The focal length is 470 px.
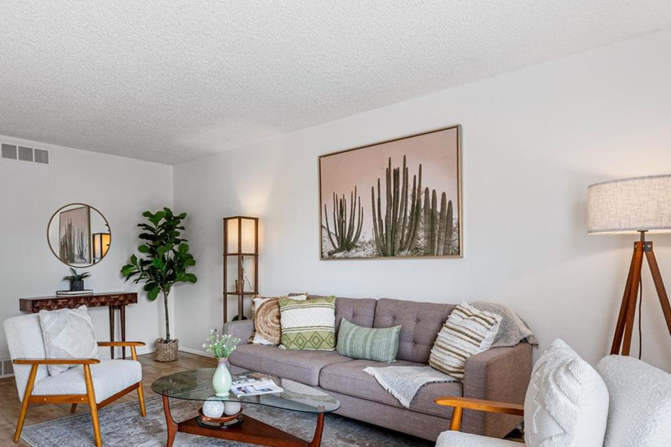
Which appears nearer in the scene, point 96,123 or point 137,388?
point 137,388

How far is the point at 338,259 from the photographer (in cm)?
457

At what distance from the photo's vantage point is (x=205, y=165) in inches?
233

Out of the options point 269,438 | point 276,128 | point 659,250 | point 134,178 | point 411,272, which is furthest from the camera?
point 134,178

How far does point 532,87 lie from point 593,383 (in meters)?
2.56

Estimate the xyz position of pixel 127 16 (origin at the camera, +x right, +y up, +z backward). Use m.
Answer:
(-1.16, 1.14, -2.57)

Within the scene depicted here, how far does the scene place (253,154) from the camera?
539 centimetres

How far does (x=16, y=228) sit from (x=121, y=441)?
10.2ft

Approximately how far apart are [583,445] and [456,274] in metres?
2.33

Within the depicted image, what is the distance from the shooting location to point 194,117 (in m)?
4.37

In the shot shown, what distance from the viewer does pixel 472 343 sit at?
3144mm

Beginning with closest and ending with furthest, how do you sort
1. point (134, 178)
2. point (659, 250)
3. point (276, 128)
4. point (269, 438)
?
1. point (269, 438)
2. point (659, 250)
3. point (276, 128)
4. point (134, 178)

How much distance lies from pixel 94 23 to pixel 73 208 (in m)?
3.26

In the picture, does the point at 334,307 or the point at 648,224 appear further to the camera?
the point at 334,307

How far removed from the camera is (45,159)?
4.96 m

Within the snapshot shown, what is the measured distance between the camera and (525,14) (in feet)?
9.57

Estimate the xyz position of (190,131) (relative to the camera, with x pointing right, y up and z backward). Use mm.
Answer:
(-1530, 946, -4807)

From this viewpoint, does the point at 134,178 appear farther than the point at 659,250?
Yes

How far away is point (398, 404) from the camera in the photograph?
9.82 ft

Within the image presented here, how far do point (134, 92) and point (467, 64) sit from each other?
2.49m

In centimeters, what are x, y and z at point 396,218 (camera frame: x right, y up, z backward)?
(49, 3, -422)

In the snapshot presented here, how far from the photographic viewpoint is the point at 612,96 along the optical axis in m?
3.38

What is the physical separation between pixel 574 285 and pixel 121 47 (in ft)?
10.9
